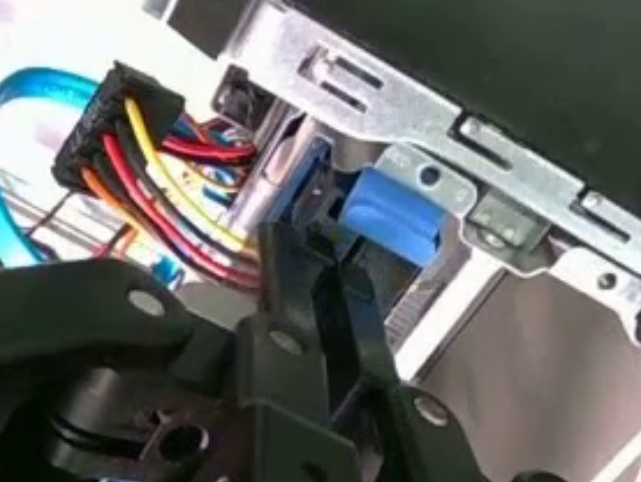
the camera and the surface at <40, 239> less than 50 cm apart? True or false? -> true
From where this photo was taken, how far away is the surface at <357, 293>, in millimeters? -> 148 mm
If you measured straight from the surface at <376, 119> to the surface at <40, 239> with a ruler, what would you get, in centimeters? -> 22.7 cm
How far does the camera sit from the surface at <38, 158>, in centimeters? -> 32.6 cm
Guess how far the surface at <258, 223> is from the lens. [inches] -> 6.6 in
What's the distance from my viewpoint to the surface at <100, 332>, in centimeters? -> 10.2 cm
